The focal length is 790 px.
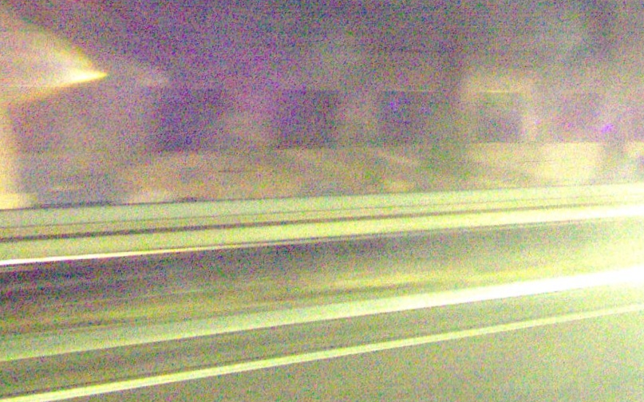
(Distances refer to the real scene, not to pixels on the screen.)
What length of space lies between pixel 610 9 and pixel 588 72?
3.76m

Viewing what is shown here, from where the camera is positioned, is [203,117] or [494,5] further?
[494,5]

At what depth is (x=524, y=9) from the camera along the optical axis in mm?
38652

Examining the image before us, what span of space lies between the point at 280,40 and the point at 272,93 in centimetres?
234

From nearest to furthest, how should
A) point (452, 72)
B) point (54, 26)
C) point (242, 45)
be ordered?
1. point (54, 26)
2. point (242, 45)
3. point (452, 72)

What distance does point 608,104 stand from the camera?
135ft

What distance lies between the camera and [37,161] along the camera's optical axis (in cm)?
3331

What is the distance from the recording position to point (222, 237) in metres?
5.82

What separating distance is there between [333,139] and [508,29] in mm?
10720

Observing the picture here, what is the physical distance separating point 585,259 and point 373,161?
3031cm

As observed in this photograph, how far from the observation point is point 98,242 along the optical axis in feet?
18.4

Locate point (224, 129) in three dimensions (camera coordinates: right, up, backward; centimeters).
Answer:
(-414, 304, -3529)

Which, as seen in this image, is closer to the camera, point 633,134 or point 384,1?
point 384,1

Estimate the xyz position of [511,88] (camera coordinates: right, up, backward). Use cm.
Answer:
(971, 549, -3924)

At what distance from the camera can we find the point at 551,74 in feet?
131

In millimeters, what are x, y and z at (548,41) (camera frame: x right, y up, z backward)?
(11892, 8007, -39663)

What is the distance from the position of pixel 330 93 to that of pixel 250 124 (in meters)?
3.88

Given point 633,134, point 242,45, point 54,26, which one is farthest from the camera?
point 633,134

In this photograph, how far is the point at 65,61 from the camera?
108 feet

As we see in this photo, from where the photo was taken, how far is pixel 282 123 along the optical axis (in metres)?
36.1

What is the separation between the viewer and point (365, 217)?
6.26 m

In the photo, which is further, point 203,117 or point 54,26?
point 203,117

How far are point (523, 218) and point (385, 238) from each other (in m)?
1.32
